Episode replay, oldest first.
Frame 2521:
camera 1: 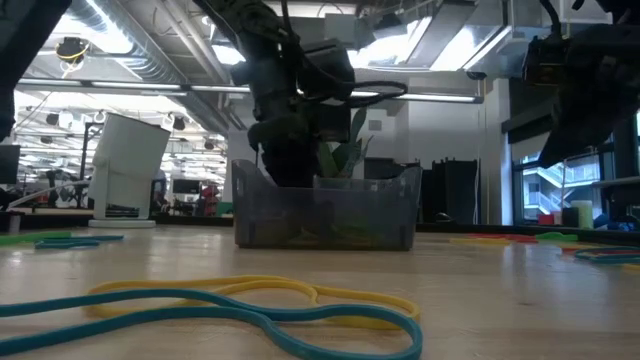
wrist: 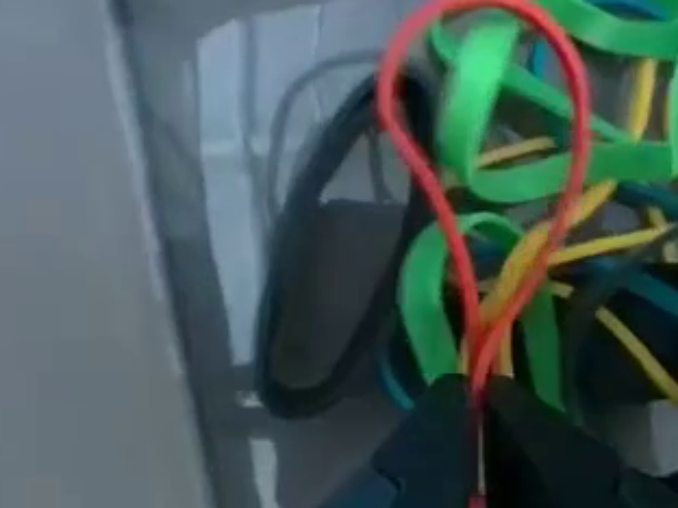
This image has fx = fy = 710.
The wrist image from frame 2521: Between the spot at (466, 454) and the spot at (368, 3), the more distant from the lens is the spot at (368, 3).
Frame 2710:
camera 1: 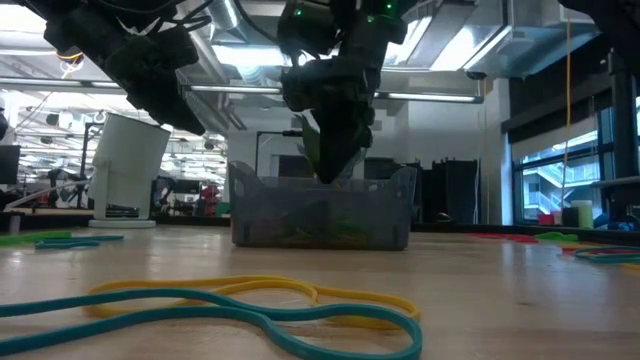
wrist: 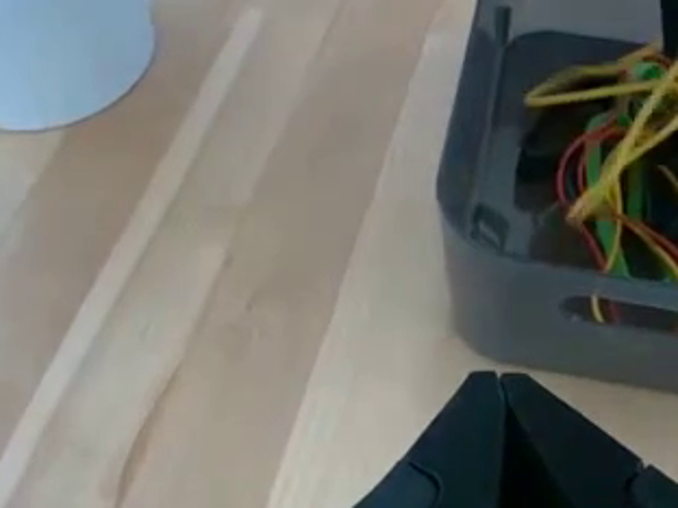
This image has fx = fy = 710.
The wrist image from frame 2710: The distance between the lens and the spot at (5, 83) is 0.306 metres.
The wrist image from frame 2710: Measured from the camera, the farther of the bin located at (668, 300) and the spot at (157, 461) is the spot at (157, 461).
